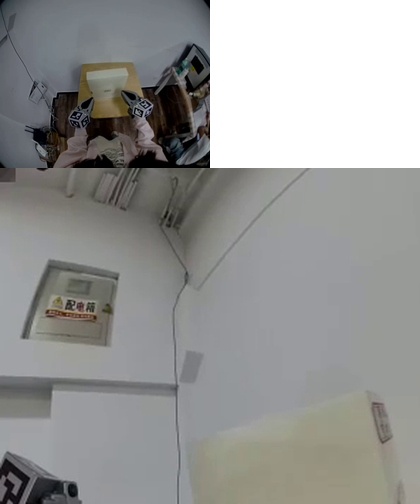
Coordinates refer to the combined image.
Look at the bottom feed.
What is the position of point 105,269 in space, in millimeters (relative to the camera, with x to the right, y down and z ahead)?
(-638, -422, 1348)

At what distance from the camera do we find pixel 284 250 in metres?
0.823

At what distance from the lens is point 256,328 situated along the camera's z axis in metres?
0.868

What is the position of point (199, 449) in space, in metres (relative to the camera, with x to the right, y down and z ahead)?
(-0.017, 0.128, 0.227)

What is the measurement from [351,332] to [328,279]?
201 millimetres

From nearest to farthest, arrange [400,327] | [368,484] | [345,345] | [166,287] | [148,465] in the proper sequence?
[368,484] < [400,327] < [345,345] < [148,465] < [166,287]

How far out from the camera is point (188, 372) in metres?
1.186

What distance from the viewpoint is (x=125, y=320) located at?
1.226 m

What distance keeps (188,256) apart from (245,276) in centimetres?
78.4

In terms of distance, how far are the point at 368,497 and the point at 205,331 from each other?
115.3 cm

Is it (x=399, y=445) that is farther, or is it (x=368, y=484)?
(x=399, y=445)

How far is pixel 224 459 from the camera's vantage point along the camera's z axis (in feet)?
0.616

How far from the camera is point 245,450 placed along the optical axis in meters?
0.168

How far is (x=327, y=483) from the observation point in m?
0.103

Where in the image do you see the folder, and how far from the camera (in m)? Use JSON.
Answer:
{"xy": [294, 457], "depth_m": 0.129}

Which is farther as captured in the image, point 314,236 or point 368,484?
point 314,236

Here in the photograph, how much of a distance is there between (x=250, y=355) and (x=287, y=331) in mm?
199

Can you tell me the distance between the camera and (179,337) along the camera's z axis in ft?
4.180
